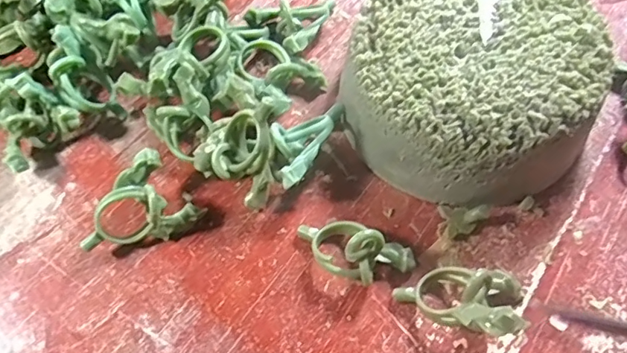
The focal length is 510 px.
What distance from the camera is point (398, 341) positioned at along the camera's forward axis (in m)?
0.20

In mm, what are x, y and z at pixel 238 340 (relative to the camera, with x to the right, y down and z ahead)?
(-29, 64, 198)

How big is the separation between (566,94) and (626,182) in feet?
0.20

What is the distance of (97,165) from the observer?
23.5 cm

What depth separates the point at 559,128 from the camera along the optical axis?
0.19 m

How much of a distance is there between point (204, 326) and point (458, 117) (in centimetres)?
12.6

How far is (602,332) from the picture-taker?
194mm

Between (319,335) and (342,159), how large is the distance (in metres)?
0.08

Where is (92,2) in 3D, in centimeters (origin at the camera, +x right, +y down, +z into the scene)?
(-10.6, -8.3, 24.5)

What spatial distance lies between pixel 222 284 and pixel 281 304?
0.084 feet

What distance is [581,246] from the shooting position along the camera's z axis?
0.685 feet

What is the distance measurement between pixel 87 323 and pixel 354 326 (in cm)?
10.6

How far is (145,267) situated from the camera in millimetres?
213

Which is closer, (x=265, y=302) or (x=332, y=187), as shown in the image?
(x=265, y=302)

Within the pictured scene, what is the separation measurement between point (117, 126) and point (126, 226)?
0.05 m

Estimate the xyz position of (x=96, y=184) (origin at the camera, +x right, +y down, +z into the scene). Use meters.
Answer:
(-0.098, 0.004, 0.231)

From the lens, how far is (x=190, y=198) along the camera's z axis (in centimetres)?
22.6

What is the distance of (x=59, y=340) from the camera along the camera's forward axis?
201 mm

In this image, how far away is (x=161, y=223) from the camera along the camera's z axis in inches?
8.36
